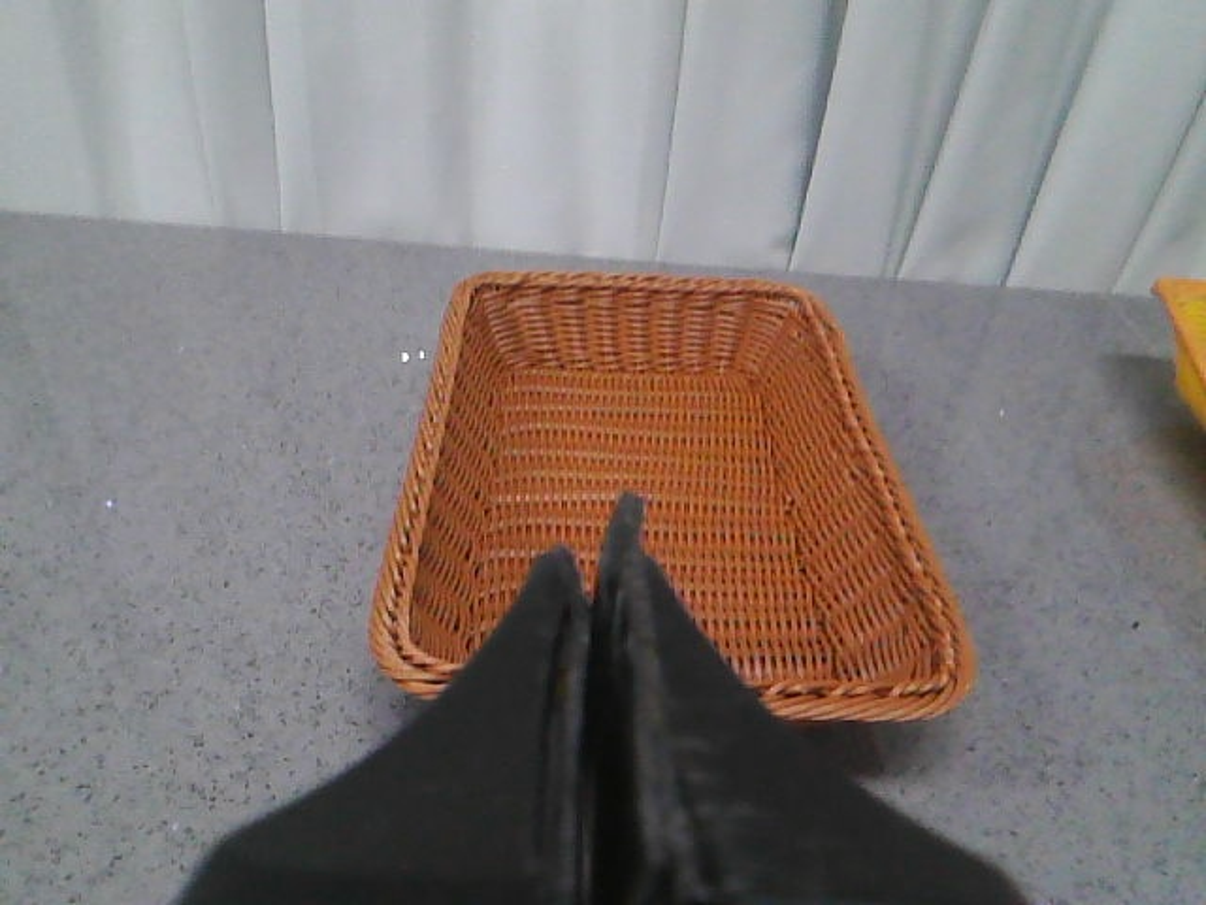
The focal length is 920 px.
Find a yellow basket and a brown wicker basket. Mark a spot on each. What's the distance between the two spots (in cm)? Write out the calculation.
Yellow basket: at (1174, 293), depth: about 63.6 cm
Brown wicker basket: at (701, 394), depth: about 60.9 cm
Difference across the image: about 33.2 cm
Depth difference = 63.6 - 60.9 = 2.7 cm
Straight-line distance = sqrt(difference across the image^2 + depth difference^2) = sqrt(33.2^2 + 2.7^2) = 33.3 cm
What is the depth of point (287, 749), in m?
0.39
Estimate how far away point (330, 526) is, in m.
0.50
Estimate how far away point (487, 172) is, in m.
0.75
